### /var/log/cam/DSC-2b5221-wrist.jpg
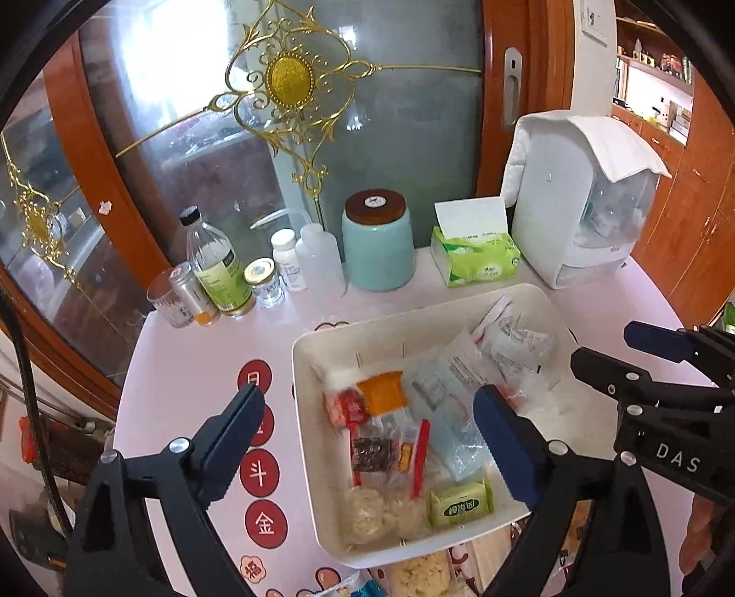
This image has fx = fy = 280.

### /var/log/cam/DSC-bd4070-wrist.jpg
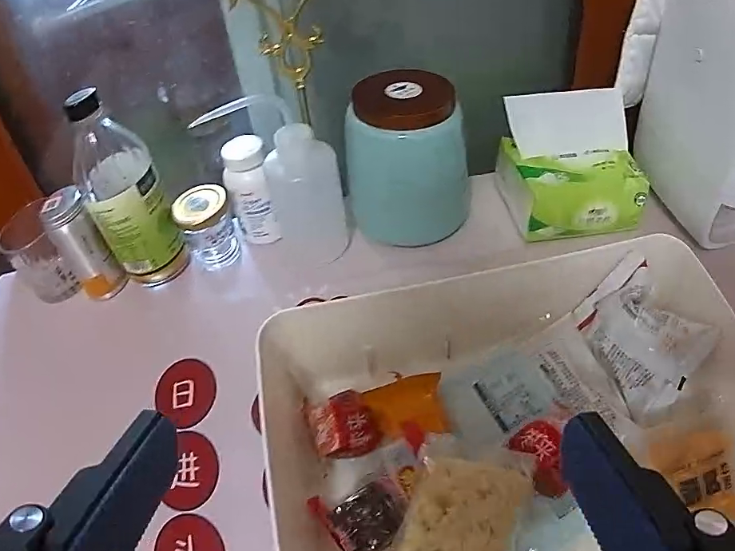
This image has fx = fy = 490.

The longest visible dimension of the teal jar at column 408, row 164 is 6.2 inches.
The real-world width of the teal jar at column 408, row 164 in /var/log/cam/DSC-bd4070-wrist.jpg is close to 4.0 inches.
